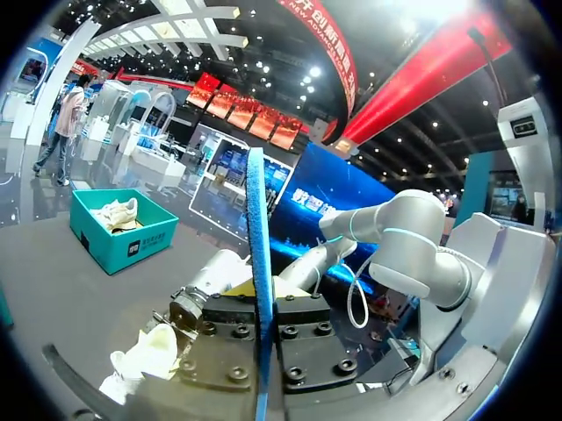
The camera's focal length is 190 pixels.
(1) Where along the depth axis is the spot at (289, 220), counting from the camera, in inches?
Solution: The depth is 89.7 in.
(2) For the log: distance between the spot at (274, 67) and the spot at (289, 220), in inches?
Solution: My estimate is 202.1 in.
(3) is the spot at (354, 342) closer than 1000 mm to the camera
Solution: no
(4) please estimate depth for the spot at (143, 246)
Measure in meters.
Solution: The spot at (143, 246) sits about 0.506 m away.
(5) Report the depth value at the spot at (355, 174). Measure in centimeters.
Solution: 210.8 cm, roughly.
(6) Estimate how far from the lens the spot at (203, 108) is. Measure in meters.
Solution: 5.981 m from the camera.
